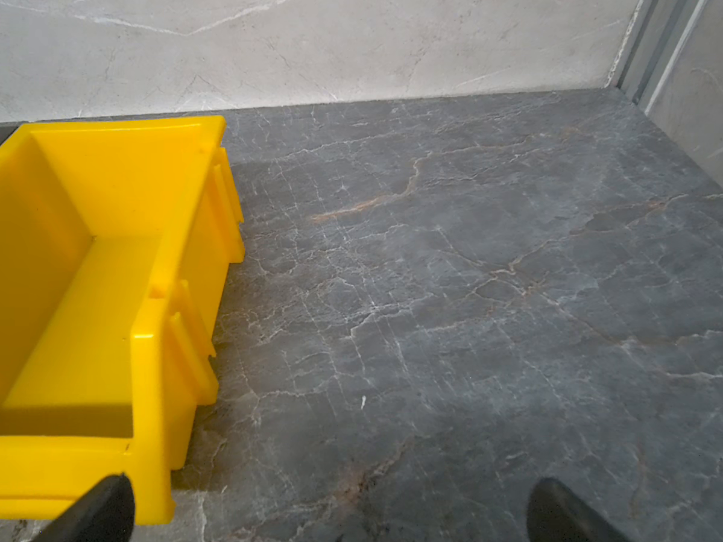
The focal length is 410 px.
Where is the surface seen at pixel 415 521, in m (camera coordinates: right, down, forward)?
(0.021, 0.094, 0.166)

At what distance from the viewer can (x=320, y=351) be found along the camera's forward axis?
21.5 centimetres

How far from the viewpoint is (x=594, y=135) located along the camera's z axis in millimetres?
352

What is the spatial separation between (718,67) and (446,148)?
24.3 centimetres

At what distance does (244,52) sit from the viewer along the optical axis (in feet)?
1.302

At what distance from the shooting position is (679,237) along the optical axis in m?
0.271

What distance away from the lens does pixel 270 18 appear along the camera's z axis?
0.378 meters

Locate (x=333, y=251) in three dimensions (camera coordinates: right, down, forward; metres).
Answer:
(-0.020, -0.012, 0.265)

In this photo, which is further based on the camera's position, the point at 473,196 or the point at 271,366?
the point at 473,196

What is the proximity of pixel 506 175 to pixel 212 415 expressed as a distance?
25.9 cm

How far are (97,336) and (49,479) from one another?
8.9cm

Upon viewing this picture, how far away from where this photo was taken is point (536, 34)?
40.7 centimetres

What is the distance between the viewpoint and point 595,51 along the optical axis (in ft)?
1.384

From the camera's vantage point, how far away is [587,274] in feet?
0.827

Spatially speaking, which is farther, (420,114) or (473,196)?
(420,114)

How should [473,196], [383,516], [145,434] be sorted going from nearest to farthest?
[145,434]
[383,516]
[473,196]

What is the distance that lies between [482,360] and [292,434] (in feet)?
0.332
